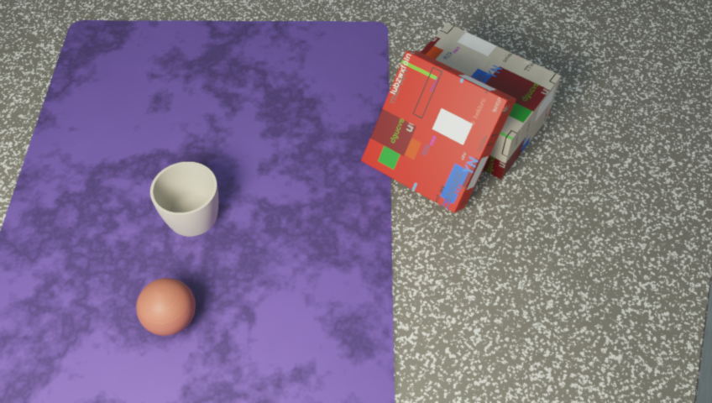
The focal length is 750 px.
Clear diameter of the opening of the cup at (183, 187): 5.3 cm
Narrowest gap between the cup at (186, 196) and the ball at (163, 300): 5.4 cm
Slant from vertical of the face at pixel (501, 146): 0 deg
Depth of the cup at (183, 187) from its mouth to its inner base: 4.0 cm
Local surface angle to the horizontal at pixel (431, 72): 51 deg
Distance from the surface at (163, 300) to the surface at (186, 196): 13.7 cm
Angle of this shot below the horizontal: 55 deg
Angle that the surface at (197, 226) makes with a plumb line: 9 deg
